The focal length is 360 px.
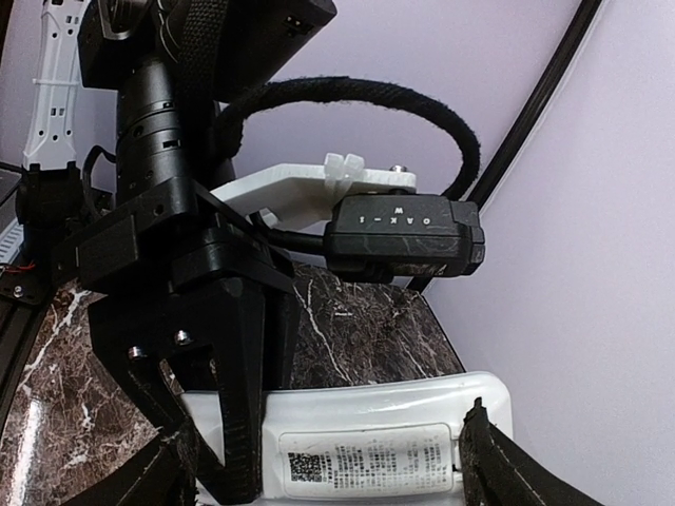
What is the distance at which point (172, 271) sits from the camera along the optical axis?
0.340ft

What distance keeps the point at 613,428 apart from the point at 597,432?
2.8 cm

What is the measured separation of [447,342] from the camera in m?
0.719

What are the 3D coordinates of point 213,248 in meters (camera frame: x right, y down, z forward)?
(-0.033, -0.002, 0.102)

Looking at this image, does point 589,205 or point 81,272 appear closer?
point 81,272

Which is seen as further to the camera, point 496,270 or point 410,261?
point 496,270

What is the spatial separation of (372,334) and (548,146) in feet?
1.734

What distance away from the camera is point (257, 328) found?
11.2cm

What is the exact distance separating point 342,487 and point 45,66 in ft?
1.463

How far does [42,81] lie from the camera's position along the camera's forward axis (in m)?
0.275

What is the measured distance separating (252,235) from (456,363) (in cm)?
64.6

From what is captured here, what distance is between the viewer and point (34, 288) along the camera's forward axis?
1.135 feet

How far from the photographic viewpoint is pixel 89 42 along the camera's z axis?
0.143 m

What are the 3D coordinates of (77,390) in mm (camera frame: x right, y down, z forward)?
(-262, 143, 298)

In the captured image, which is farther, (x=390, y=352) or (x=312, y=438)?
(x=390, y=352)

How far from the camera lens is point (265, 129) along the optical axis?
0.593 metres

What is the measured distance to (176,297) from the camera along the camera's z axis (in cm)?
10.5

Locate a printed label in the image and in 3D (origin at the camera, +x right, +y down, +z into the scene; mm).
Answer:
[364,459], at (11, 64, 100)
